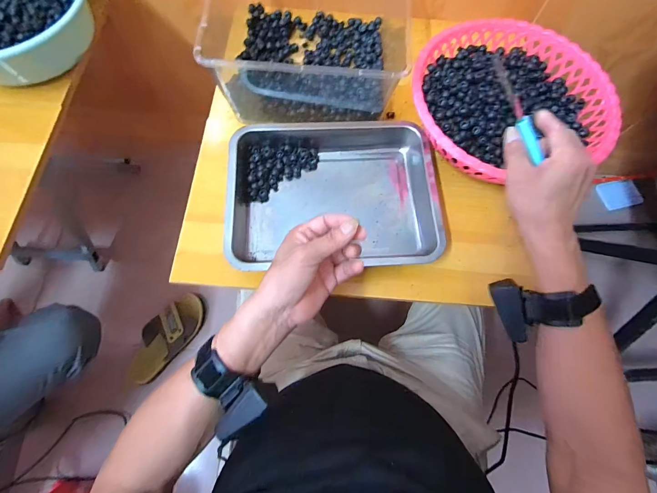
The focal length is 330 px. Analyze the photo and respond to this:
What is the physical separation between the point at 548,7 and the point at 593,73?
0.23 metres

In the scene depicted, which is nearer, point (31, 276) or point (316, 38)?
point (316, 38)

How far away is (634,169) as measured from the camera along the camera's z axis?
1.15 meters

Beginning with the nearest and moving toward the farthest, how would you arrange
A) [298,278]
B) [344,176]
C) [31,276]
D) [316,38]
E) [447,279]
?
[298,278] → [447,279] → [344,176] → [316,38] → [31,276]

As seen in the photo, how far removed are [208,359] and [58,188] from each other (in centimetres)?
99.2

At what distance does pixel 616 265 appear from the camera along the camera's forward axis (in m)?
0.99

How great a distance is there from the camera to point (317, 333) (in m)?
0.58

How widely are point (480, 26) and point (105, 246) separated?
1.08 m

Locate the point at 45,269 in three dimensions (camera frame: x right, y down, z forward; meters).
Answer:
(-0.866, 0.072, 0.995)

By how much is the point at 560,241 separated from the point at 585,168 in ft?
0.24

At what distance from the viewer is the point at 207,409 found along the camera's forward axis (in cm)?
33.4

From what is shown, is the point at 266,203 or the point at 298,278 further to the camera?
the point at 266,203

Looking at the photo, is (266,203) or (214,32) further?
(214,32)

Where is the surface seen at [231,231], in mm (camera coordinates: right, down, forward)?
(-138, -21, 464)

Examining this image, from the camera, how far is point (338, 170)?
555mm

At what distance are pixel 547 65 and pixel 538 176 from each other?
1.172ft

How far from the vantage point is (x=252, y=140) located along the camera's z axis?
0.54 m

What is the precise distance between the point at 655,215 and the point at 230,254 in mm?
1437

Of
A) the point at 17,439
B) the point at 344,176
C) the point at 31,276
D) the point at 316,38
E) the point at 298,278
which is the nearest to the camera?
the point at 298,278

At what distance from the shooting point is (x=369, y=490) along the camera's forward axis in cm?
37.9

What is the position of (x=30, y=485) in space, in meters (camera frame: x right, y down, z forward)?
(-0.703, 0.564, 0.768)

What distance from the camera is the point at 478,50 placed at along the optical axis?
1.821 feet

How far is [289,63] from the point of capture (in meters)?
0.60
